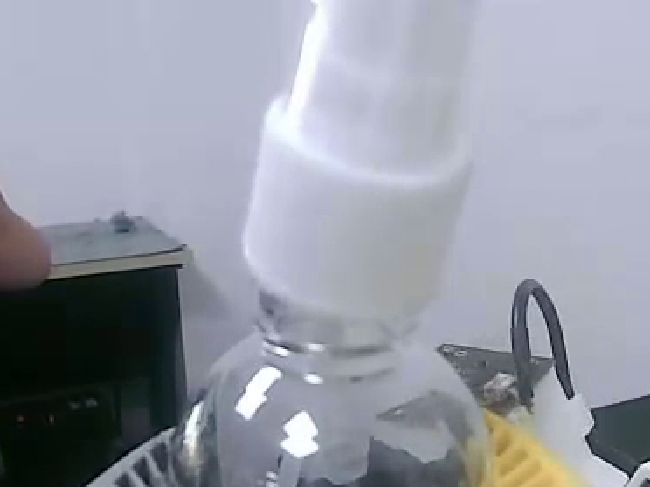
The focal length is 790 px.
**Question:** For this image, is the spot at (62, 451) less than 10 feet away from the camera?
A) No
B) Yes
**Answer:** B

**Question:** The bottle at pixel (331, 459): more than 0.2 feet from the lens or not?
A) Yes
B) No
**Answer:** A

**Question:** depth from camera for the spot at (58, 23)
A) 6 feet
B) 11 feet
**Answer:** A

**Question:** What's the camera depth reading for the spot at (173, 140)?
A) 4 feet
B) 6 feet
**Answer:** B

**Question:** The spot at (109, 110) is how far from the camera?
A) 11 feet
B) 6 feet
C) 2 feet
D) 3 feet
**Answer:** B

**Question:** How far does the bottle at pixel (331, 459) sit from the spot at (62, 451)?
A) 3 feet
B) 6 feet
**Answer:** B

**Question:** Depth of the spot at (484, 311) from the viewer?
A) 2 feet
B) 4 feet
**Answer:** B

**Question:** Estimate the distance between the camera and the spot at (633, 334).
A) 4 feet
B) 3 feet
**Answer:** B

